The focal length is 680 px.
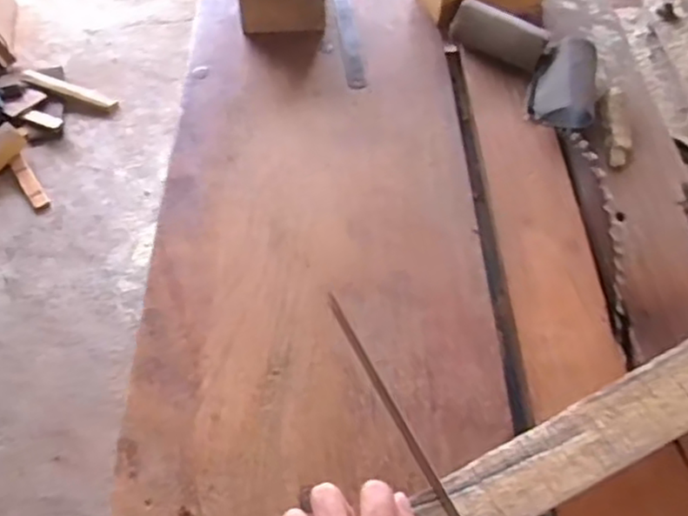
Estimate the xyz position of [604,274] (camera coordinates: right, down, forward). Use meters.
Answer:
(0.209, 0.012, 0.567)

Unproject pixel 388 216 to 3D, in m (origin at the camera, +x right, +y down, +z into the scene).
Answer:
(0.038, -0.038, 0.605)

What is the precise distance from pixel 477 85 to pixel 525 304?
0.28 meters

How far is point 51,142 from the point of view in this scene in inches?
73.67

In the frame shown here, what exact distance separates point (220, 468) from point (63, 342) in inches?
45.08

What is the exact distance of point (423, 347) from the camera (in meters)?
0.53

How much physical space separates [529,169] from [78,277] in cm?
128.3

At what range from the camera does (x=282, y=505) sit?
1.516 feet

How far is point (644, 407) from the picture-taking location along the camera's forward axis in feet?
1.59

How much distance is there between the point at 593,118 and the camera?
0.66m

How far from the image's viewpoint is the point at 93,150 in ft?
6.10

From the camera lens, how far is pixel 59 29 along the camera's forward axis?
2226mm

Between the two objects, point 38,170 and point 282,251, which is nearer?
point 282,251

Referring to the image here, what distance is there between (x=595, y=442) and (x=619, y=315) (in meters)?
0.12

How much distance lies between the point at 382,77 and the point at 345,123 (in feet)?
0.27

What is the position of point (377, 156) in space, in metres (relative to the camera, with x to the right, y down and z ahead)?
(0.030, -0.098, 0.647)

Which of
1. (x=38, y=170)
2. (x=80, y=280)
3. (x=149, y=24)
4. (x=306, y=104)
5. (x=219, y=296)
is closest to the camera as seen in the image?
(x=219, y=296)

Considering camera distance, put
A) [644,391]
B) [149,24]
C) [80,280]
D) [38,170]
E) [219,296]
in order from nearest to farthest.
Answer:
[644,391]
[219,296]
[80,280]
[38,170]
[149,24]

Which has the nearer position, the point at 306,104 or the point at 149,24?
the point at 306,104

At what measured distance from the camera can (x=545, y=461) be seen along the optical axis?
46.4cm

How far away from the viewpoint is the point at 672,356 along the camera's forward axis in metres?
0.51

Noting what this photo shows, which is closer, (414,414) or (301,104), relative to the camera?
(414,414)

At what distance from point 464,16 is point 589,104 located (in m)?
0.17
